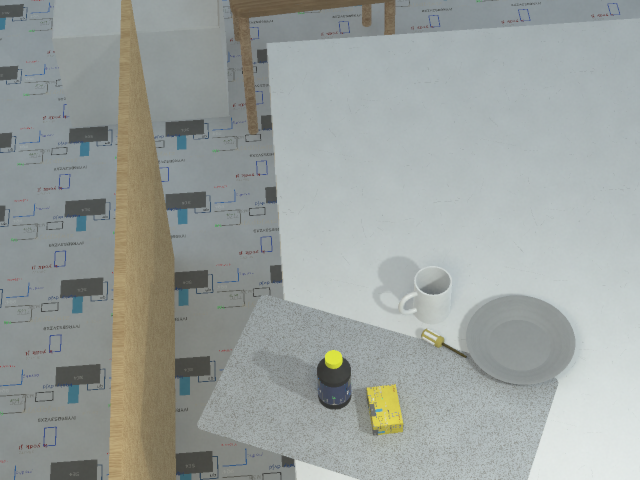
- For my lab report, what is the width of the plate at (520, 339)?
- 0.20 m
- Can I get the width of the bottle at (334, 381)?
- 0.06 m
